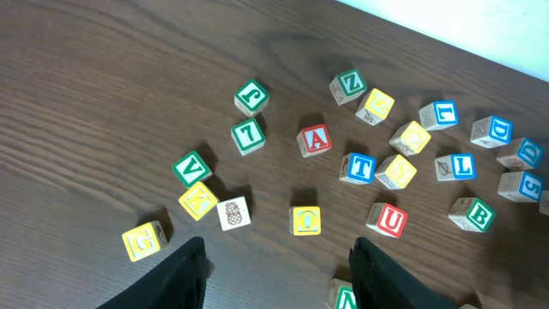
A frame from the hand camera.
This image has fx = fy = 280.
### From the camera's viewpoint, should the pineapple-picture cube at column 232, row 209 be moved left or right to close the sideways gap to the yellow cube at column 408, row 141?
Right

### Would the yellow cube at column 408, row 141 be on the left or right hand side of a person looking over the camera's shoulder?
Right

